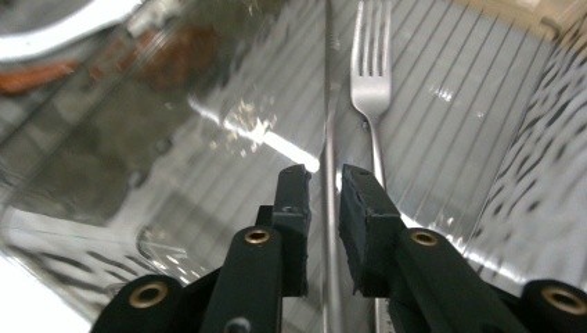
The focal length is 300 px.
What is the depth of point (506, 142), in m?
0.169
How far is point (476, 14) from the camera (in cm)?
20.0
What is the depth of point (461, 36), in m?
0.195
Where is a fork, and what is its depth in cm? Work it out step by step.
Pixel: (371, 42)
Endpoints: (350, 94), (391, 94)
Size in pixels = 391 − 350 = 41 px
Actual size ≈ 2.5 cm
Depth = focal length × actual size / size in pixels = 300 × 2.5 / 41 = 18.3 cm
